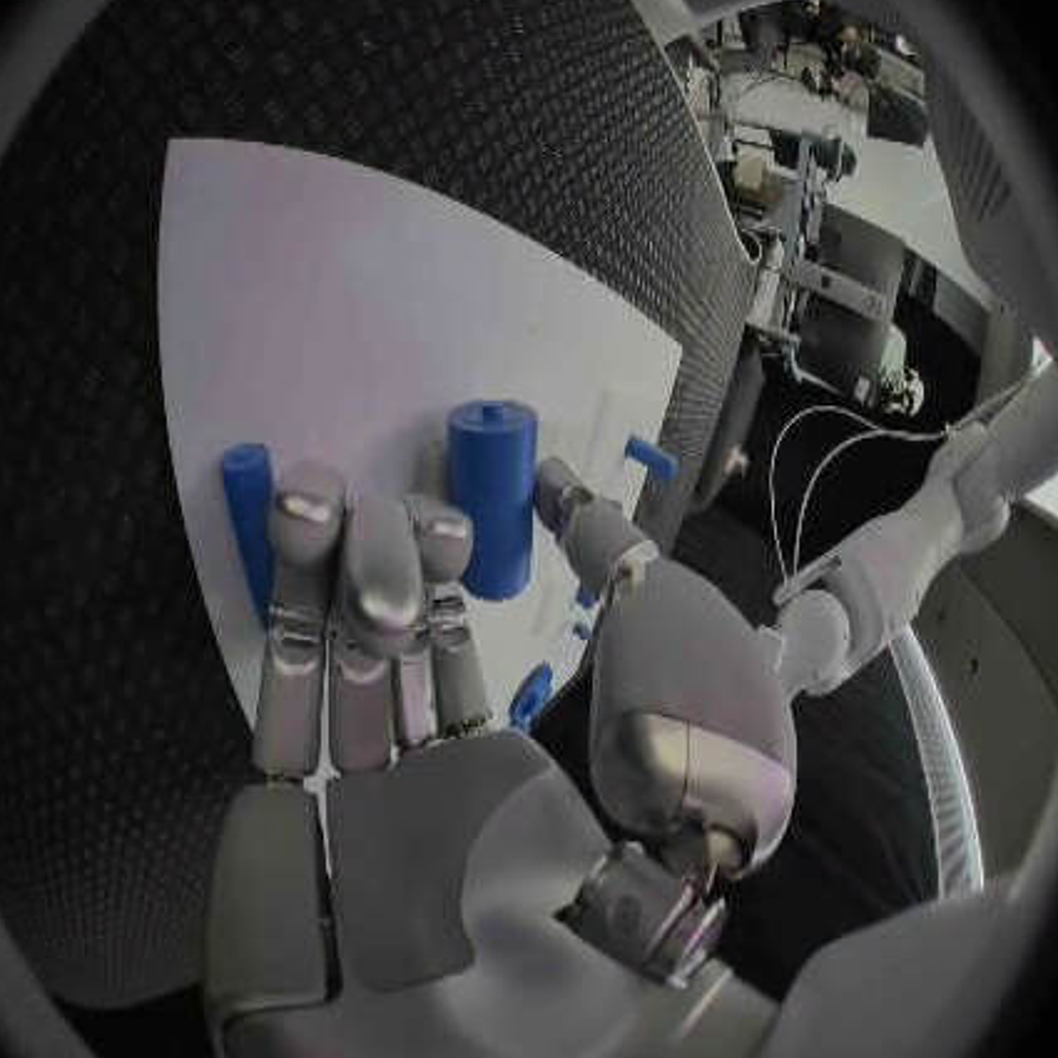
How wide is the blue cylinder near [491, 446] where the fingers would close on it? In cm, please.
3.1 cm

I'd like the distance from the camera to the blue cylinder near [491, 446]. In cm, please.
11.6 cm

